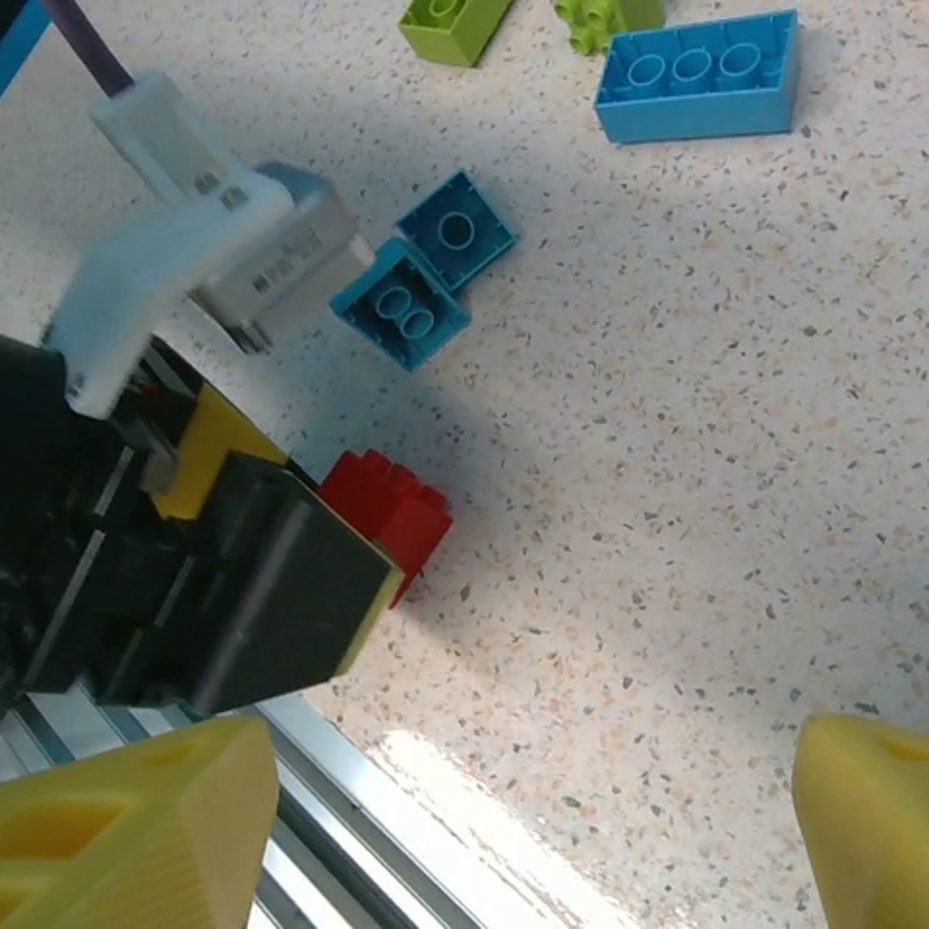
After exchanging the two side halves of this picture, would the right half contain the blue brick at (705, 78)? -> no
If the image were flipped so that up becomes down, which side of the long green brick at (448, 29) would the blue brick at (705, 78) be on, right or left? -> right
